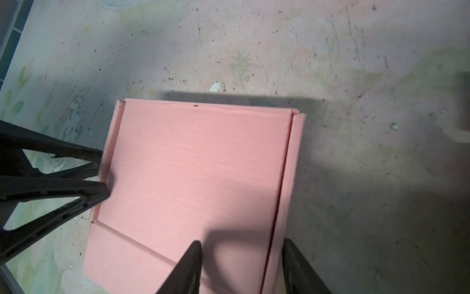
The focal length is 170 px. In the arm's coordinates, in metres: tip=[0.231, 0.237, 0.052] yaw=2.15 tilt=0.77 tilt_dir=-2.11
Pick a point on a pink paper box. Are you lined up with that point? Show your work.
Pink paper box: at (198, 165)
Spot straight below the gripper: (237, 248)
Error right in the image ≈ -0.027 m
Error up in the image ≈ 0.045 m
Image right, in the arm's axes = (cos(yaw), sin(yaw)) = (cos(2.15), sin(2.15)) = (-0.547, 0.837)
Image up, in the arm's axes = (-sin(yaw), cos(yaw)) = (-0.837, -0.547)
Move = error right × image right + error up × image up = -0.027 × (-0.547, 0.837) + 0.045 × (-0.837, -0.547) = (-0.023, -0.047) m
Goal = tip + move = (0.231, 0.237) + (-0.023, -0.047) = (0.208, 0.190) m
Distance to move = √((-0.023)² + (-0.047)²) = 0.052 m
Lined up (within 0.02 m)? 0.052 ≥ 0.02, so no
